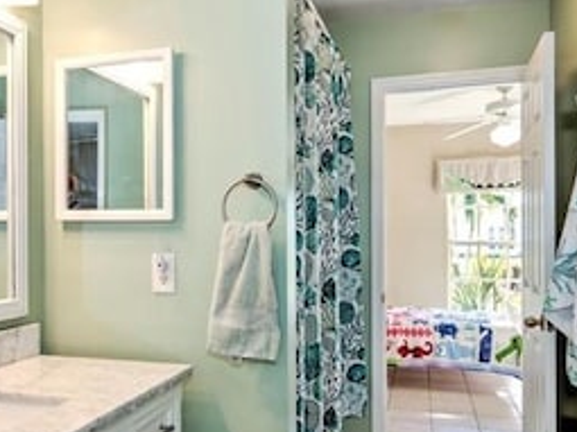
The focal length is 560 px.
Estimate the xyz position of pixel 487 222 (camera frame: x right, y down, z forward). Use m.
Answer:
(2.09, 0.08, 6.36)

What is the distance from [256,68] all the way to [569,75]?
1.72 m

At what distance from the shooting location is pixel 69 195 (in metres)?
1.79

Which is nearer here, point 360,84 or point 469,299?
point 360,84

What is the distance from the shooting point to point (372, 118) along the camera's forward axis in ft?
10.7

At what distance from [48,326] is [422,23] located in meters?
2.53

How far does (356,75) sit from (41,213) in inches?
80.8

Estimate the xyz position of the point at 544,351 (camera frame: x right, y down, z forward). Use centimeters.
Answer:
(102, 56, 243)

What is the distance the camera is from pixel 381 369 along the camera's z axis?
3.30m

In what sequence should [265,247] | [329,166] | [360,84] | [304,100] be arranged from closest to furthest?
[265,247]
[304,100]
[329,166]
[360,84]

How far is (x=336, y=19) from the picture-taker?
329 cm

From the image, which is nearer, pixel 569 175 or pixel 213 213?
pixel 213 213

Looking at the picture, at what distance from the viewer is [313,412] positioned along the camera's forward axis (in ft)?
7.42

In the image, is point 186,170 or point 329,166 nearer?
point 186,170

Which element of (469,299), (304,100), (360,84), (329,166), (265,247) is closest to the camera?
(265,247)

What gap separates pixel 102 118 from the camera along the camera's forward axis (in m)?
1.78

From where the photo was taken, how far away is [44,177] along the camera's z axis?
182 cm

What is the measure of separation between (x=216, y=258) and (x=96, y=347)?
20.1 inches

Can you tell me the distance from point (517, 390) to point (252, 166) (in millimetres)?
3945

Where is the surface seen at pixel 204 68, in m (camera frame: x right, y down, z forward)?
(-0.27, -0.45, 1.72)

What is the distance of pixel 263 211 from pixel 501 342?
4.08 meters

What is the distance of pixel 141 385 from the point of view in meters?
1.41

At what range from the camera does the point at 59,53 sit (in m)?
1.82
